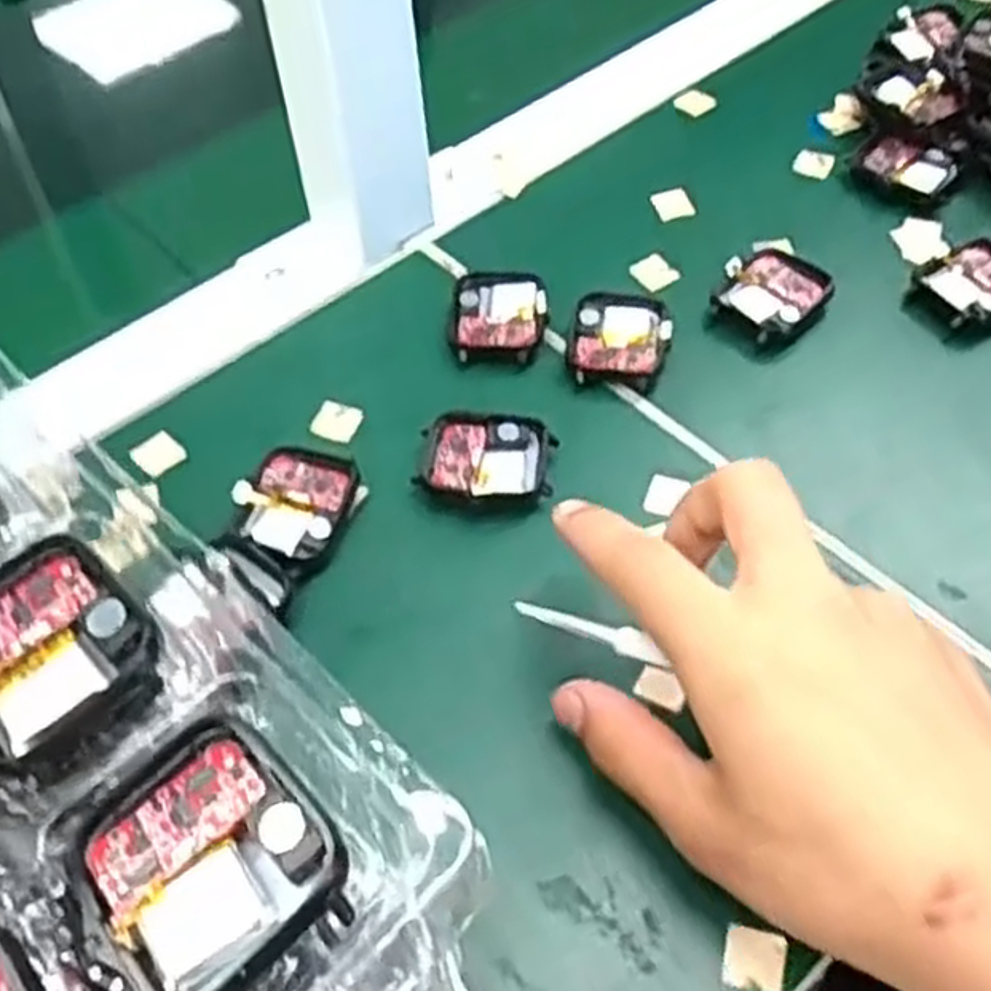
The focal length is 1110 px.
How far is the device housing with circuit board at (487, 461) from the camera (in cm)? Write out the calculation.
Edges: (419, 461), (551, 461)
Physical size ≈ 4.7 cm
Apparent size = 551 − 419 = 132 px
Depth = focal length × physical size / apparent size = 1110 × 4.7 / 132 = 39.5 cm
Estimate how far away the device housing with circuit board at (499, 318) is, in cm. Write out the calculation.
Edges: (448, 319), (550, 318)
Physical size ≈ 4.0 cm
Apparent size = √((550 − 448)² + (319 − 318)²) = 102 px
Depth = focal length × physical size / apparent size = 1110 × 4.0 / 102 = 43.5 cm
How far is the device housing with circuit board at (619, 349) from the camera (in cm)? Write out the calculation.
Edges: (566, 343), (672, 343)
Physical size ≈ 4.1 cm
Apparent size = 672 − 566 = 106 px
Depth = focal length × physical size / apparent size = 1110 × 4.1 / 106 = 42.9 cm
